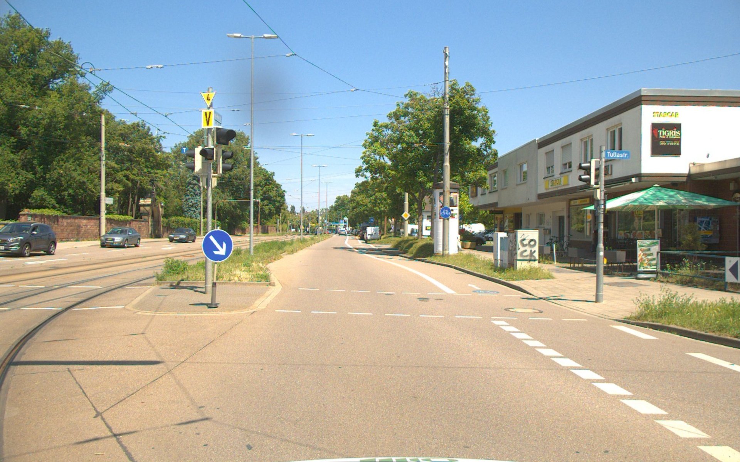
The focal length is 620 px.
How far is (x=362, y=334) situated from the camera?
966 centimetres

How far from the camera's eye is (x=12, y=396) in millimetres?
5800

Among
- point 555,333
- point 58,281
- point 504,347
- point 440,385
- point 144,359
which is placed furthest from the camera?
point 58,281

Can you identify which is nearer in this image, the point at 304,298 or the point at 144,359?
the point at 144,359

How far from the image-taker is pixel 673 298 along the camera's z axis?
1422 centimetres

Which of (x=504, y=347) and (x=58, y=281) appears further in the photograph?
(x=58, y=281)

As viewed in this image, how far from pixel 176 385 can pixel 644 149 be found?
23.6 m

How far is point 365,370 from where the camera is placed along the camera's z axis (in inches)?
281

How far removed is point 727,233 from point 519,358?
20.9m

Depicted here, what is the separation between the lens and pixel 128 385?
20.4 feet

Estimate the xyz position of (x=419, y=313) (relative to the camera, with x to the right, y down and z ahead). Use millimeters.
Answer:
(866, 1642, 12431)

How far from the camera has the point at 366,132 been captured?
50.9 metres

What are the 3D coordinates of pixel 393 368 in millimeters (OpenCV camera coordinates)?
(202, 1592, 7357)

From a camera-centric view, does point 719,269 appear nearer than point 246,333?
No

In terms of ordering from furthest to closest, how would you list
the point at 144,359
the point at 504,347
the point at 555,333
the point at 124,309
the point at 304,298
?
the point at 304,298 > the point at 124,309 > the point at 555,333 > the point at 504,347 > the point at 144,359

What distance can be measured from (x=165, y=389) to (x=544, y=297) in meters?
11.8

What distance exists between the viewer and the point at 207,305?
12208 mm

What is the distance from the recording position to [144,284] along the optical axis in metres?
17.7

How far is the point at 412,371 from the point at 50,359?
4.34m

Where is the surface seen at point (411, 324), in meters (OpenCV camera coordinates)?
(0.62, 1.61, 10.79)

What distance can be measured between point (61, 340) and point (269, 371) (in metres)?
3.70

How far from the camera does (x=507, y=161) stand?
46.4 meters

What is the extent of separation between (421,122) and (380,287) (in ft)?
79.8
